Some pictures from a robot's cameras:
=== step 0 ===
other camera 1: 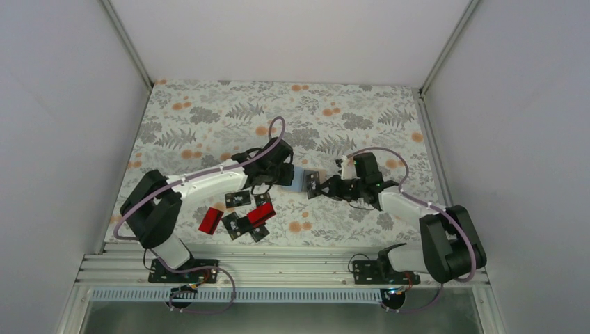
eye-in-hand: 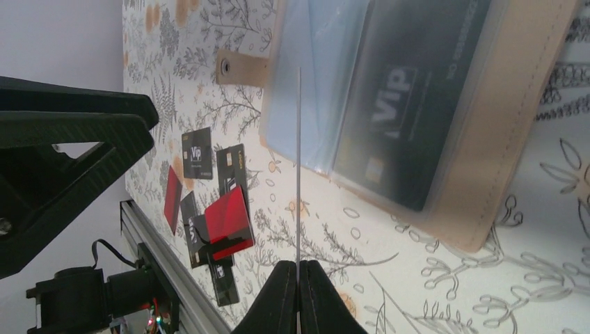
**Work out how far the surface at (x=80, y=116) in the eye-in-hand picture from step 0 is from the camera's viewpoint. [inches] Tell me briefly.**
Looks like 4.6 inches.

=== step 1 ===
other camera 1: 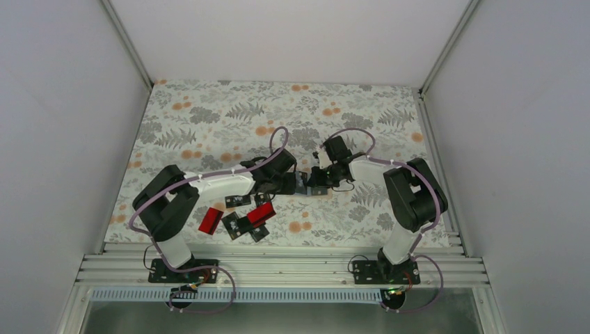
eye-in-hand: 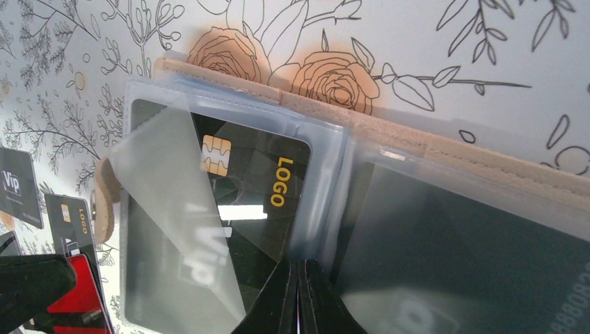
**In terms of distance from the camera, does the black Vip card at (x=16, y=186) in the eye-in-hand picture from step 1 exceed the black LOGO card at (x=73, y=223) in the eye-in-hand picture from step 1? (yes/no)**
yes

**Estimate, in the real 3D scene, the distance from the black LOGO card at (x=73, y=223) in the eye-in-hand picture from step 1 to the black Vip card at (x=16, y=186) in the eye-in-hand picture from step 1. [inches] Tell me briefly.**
Around 3.1 inches.

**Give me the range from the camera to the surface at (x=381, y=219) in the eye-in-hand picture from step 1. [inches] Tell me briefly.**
It's about 2.9 inches away.

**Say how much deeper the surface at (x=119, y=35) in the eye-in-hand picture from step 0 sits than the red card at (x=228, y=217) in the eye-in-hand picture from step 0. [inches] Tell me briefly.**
Something like 13.9 inches.

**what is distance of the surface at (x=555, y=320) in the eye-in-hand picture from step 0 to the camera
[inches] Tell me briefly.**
It's 3.9 inches away.

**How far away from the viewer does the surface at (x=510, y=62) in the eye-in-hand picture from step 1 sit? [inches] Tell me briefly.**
It's roughly 2.5 inches from the lens.

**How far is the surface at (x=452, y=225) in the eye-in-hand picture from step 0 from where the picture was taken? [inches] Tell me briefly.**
Around 4.6 inches.

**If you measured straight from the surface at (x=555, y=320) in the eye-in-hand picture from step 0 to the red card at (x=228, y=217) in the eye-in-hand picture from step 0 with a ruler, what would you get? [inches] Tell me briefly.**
roughly 9.1 inches

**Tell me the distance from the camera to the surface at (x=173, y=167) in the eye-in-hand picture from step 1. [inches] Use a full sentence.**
The camera is 3.6 inches from the surface at (x=173, y=167) in the eye-in-hand picture from step 1.

